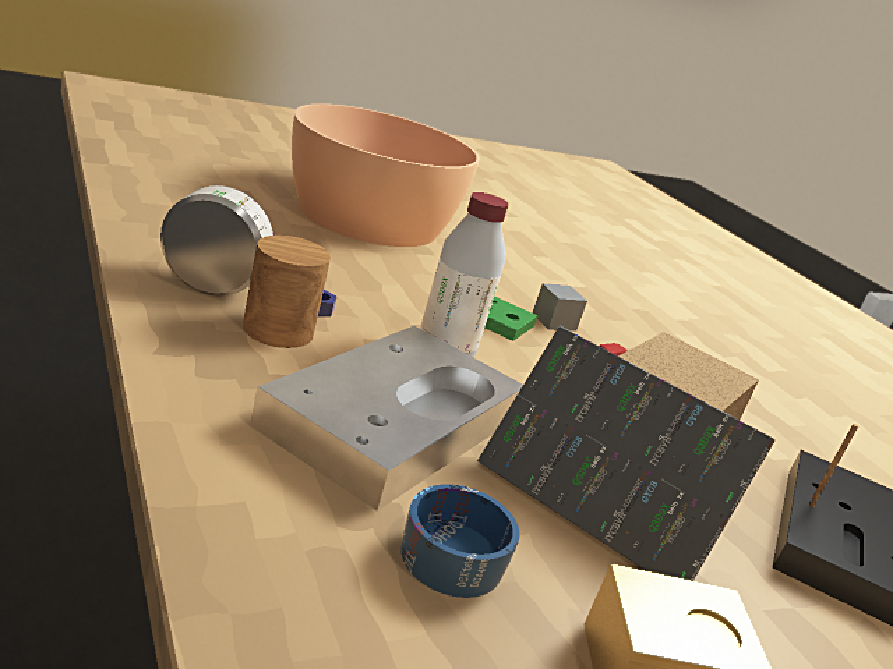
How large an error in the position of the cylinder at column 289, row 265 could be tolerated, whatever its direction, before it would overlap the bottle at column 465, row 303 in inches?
~3.4 inches.

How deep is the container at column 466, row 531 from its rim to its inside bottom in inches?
~0.9 inches.

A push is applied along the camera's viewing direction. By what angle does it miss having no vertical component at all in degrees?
~25°.

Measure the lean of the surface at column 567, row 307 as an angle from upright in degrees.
~1°.

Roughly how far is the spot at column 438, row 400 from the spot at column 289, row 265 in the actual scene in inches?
~5.8 inches.

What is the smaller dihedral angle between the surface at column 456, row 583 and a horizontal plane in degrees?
~85°.

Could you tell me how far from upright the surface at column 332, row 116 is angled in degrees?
~4°.

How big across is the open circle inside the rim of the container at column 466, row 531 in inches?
~2.2 inches.

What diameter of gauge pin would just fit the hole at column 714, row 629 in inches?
~1.1 inches.

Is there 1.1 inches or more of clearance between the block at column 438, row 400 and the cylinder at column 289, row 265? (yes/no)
Yes.

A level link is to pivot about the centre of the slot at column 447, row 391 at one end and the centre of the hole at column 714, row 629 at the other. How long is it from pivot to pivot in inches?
~9.5 inches.

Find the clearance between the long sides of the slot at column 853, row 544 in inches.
~0.5 inches.

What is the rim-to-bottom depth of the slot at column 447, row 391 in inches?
~0.8 inches.

